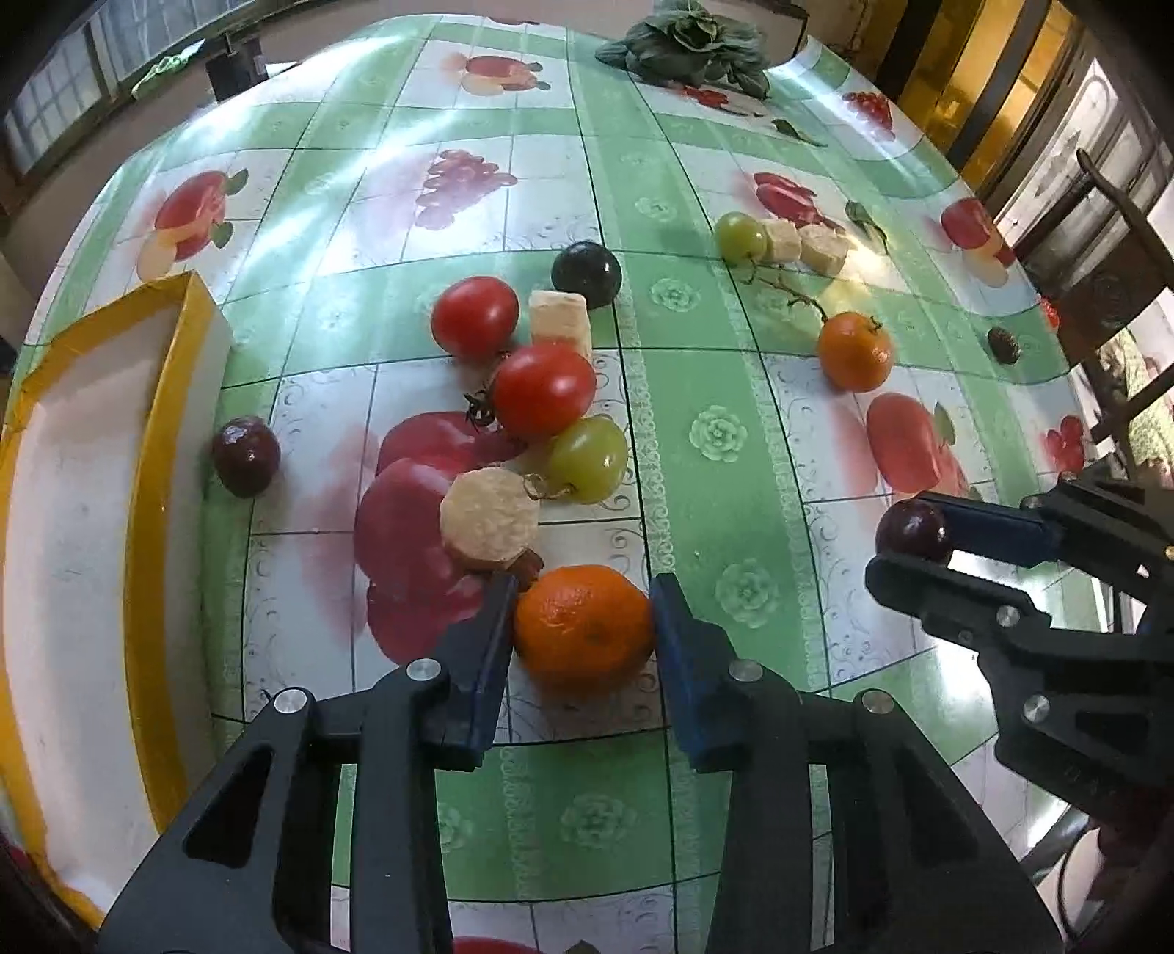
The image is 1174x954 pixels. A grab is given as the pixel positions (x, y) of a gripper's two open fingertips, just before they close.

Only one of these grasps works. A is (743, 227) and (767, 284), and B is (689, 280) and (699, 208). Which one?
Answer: A

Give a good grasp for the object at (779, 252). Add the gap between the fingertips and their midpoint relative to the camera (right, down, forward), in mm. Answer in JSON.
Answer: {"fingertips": [[721, 214], [766, 296]], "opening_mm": 65, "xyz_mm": [81, -115, 197]}

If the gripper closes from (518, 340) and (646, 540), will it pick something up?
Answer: No

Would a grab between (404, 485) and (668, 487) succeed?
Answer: Yes

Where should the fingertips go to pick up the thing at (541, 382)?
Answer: [[417, 545], [618, 391]]

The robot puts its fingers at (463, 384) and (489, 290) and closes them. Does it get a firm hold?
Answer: Yes

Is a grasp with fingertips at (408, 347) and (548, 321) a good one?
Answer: Yes

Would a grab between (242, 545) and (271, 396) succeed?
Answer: Yes

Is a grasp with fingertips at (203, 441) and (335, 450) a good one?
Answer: No

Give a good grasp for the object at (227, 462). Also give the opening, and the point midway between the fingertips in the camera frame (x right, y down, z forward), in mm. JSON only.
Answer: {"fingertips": [[223, 520], [293, 410]], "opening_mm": 50, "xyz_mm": [-120, -5, 136]}

